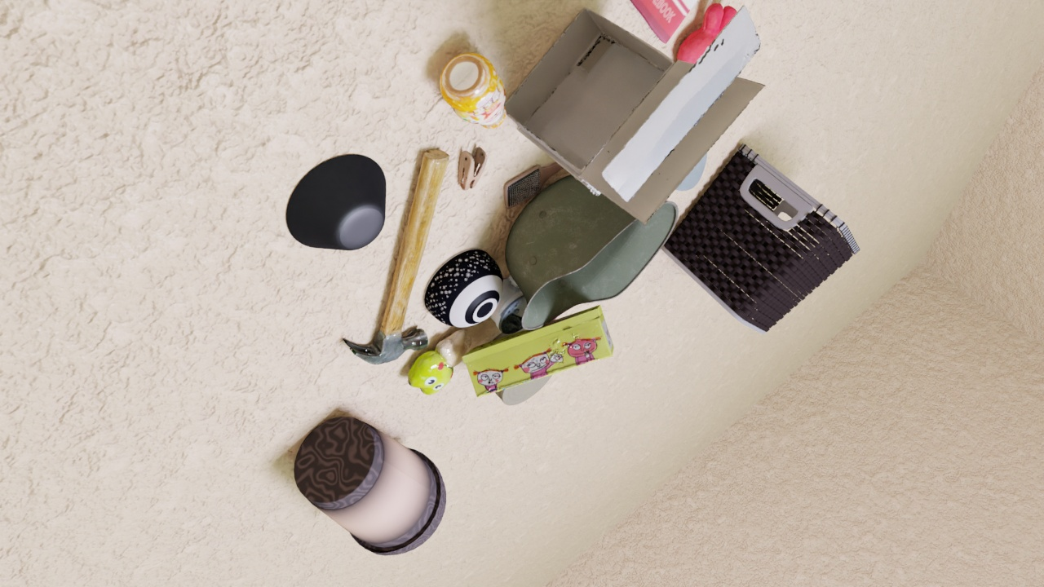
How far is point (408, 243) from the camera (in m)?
0.948
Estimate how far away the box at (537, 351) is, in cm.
116.1
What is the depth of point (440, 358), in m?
1.138
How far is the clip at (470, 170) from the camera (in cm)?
93.2
